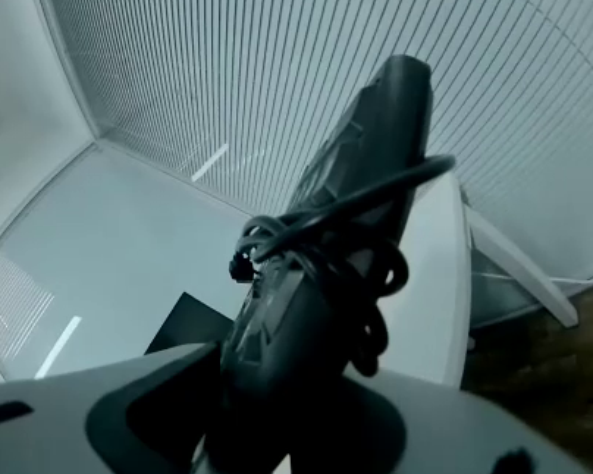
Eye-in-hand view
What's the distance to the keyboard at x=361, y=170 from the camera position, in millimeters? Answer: The keyboard at x=361, y=170 sits about 85 millimetres away.
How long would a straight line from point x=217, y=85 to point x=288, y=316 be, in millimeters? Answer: Best guess: 777 millimetres.
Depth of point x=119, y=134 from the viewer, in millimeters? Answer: 927 millimetres or so.
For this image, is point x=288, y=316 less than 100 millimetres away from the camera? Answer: Yes
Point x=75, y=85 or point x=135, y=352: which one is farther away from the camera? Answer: I think point x=75, y=85.
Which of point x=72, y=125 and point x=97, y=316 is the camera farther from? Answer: point x=72, y=125
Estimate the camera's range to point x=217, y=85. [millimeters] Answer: 604 millimetres, roughly.
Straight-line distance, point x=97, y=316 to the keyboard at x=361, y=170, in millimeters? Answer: ~999 millimetres
